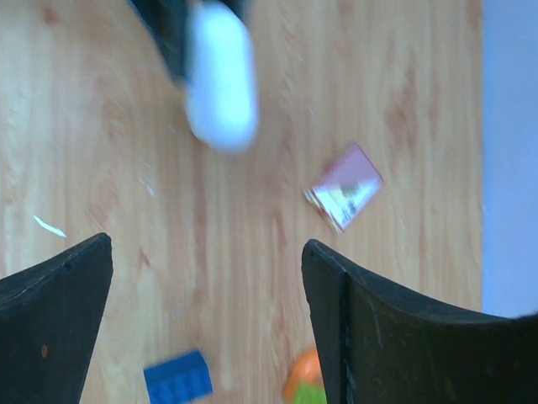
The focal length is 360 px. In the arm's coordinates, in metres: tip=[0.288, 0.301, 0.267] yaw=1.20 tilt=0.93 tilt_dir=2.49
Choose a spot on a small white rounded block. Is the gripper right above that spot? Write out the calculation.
Small white rounded block: pixel (220, 104)
Where the gripper would land: (137, 217)
Offset right in the image ≈ 0.012 m
Offset up in the image ≈ 0.063 m
Image right, in the arm's axes = (cos(yaw), sin(yaw)) = (cos(1.20), sin(1.20)) = (0.362, 0.932)
Image up, in the arm's axes = (-sin(yaw), cos(yaw)) = (-0.932, 0.362)
Move = offset right × image right + offset up × image up = 0.012 × (0.362, 0.932) + 0.063 × (-0.932, 0.362) = (-0.054, 0.034) m
New position = tip + move = (0.288, 0.301) + (-0.054, 0.034) = (0.234, 0.335) m
Distance to move = √((-0.054)² + 0.034²) = 0.064 m
Lined up (within 0.02 m)? 0.064 ≥ 0.02, so no
